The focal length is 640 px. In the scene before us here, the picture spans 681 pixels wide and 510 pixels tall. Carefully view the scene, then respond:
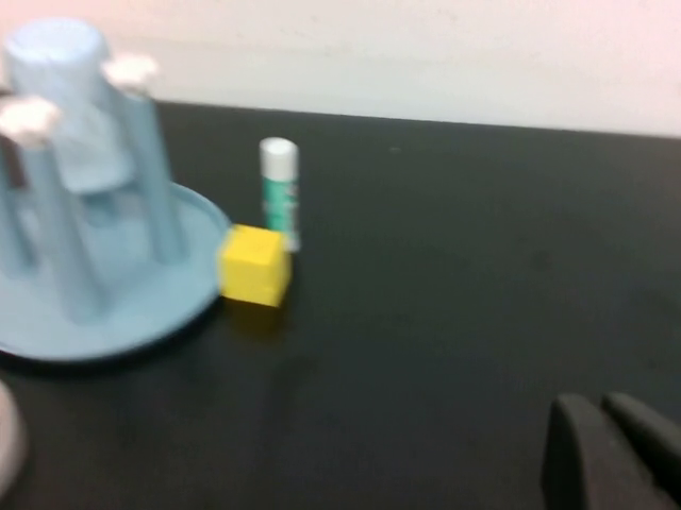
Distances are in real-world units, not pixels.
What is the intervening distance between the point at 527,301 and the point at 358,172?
0.17 m

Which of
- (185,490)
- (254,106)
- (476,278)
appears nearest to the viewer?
(185,490)

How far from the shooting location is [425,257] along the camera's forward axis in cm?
42.9

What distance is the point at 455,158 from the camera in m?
0.52

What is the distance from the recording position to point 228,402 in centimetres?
33.7

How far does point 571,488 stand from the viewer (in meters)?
0.10

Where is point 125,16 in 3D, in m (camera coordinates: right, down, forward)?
(-0.173, -0.207, 0.543)

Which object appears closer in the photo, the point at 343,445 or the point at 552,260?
the point at 343,445

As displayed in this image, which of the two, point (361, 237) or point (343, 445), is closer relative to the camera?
point (343, 445)

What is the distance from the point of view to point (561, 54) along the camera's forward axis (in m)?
0.53

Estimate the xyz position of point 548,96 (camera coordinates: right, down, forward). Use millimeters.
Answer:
(184, -142, 550)

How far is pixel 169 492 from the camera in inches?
11.82

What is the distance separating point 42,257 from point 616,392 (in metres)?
0.34

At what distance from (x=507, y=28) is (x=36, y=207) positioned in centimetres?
38.2

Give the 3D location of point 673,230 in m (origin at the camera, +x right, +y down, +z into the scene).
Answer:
(0.244, -0.024, 0.464)

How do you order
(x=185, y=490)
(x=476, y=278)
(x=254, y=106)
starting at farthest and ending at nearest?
(x=254, y=106) > (x=476, y=278) > (x=185, y=490)

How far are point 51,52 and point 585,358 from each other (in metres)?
0.33

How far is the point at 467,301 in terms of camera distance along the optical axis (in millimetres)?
400

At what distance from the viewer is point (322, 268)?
41.7cm

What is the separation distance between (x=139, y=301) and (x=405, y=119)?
29.7cm

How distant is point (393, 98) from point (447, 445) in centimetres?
33.6

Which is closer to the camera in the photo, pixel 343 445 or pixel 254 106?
pixel 343 445

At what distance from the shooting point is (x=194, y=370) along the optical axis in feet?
1.15
